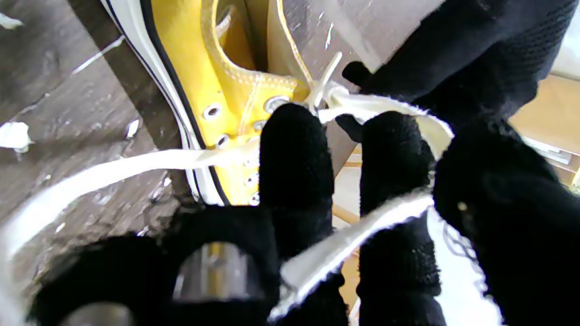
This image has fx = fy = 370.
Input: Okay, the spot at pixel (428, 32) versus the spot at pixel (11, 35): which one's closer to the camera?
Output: the spot at pixel (11, 35)
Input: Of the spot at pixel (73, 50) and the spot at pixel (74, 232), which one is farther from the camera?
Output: the spot at pixel (74, 232)
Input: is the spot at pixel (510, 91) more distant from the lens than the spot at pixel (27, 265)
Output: yes
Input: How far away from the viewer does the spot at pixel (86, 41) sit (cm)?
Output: approximately 14.2 cm
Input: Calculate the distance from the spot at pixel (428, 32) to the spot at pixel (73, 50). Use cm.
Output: approximately 13.5 cm
